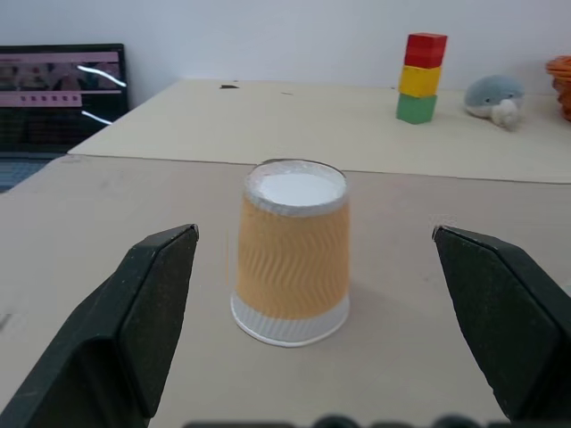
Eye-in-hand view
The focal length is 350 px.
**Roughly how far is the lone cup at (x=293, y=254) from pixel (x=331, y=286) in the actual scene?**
roughly 3 cm

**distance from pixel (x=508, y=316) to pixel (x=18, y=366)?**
roughly 22 cm

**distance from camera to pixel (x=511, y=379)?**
roughly 7 cm

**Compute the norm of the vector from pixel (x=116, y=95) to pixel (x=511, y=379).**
roughly 79 cm

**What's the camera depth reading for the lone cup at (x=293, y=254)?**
roughly 17 cm

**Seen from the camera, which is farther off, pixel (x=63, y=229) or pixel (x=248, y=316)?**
pixel (x=63, y=229)

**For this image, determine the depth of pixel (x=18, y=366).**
roughly 18 cm

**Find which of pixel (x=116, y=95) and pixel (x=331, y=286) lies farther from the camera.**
pixel (x=116, y=95)

